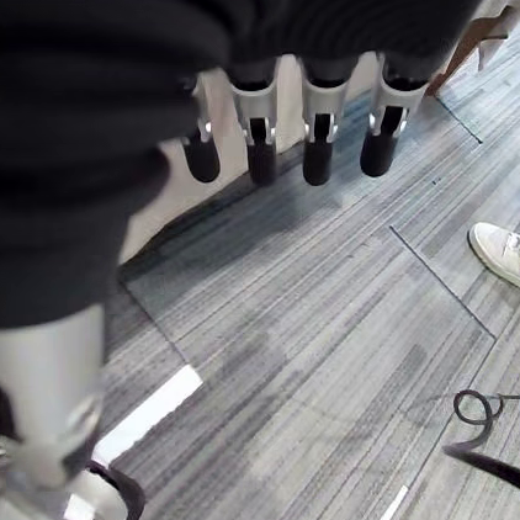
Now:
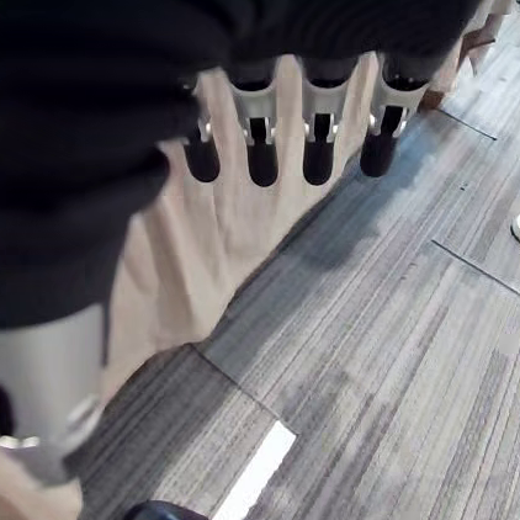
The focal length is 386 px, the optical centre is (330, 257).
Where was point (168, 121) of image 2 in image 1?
[167, 122]
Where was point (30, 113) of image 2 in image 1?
[42, 149]
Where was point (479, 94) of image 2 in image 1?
on the gripper
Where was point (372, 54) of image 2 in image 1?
on the gripper
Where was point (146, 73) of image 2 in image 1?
[136, 77]
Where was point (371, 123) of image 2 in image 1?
on the gripper
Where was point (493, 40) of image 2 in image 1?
on the gripper
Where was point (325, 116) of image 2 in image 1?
on the gripper
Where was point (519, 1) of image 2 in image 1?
on the gripper
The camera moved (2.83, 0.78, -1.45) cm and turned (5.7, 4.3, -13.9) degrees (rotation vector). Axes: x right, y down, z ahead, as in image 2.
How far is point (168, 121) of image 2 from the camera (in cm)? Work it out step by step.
In image 1: (167, 122)
Lens distortion: small
Corrected for the turn = (167, 122) rotated by (-5.7, -4.3, 13.9) degrees = (171, 122)
Shift in x = 171 - 168 = 3 px, too small to triangulate
Depth ~ 101.7 cm
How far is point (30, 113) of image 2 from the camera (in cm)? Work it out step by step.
In image 1: (42, 149)
Lens distortion: small
Corrected for the turn = (42, 149) rotated by (-5.7, -4.3, 13.9) degrees = (36, 114)
Shift in x = 36 - 30 = 6 px, too small to triangulate
Depth ~ 114.2 cm
